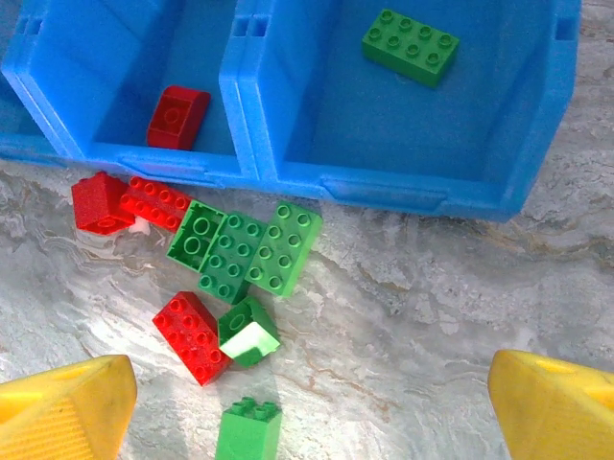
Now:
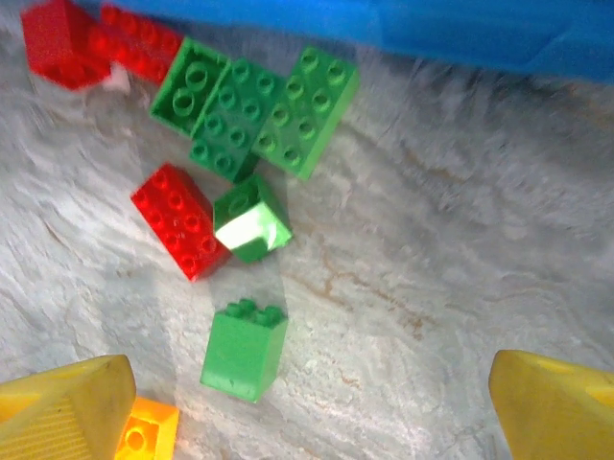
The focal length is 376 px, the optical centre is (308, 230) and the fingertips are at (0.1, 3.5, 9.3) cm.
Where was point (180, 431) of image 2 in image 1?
out of view
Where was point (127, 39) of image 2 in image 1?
[149, 201]
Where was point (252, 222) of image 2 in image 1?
[248, 336]
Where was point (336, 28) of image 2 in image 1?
[299, 192]
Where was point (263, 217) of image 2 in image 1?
[256, 331]
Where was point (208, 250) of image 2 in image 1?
[215, 360]
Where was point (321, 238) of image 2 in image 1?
[303, 342]
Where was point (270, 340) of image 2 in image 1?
[267, 432]
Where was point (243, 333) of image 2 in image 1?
[245, 427]
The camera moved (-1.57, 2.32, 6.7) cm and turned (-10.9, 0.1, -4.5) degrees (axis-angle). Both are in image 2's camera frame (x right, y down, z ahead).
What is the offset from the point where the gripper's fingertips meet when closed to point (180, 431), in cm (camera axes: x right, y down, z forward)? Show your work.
In image 1: out of view, so can't triangulate
Depth ≈ 22.7 cm
Right of the camera ≈ -7.8 cm
Down from the camera ≈ 12.3 cm
From the fingertips = (right, down, depth) - fingertips = (-7.8, 12.3, 22.7) - (0.1, 3.5, 9.3) = (-7.9, 8.8, 13.4) cm
Would closing now pinch that exact spot? no
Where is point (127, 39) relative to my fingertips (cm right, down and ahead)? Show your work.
In image 1: (149, 201)
Lens distortion: small
Without the rotation = (149, 201) rotated by (10.9, -0.1, 4.5) degrees = (148, 114)
Parallax in y = 114 - 39 = 75 px
Pixels from centre = 114 - 230 = -116 px
Depth = (focal length * move down - pixels from centre * move ahead) / parallax = (376 * 2.32 - (-116) * 6.7) / 75 = (872.32 - (-777.2)) / 75 = 1649.52 / 75 = 22.0 cm
Right of the camera ≈ -10.7 cm
Down from the camera ≈ -11.3 cm
From the fingertips = (right, down, depth) - fingertips = (-10.7, -11.3, 22.0) - (0.1, 3.5, 9.3) = (-10.8, -14.8, 12.7) cm
Would closing now pinch that exact spot? no
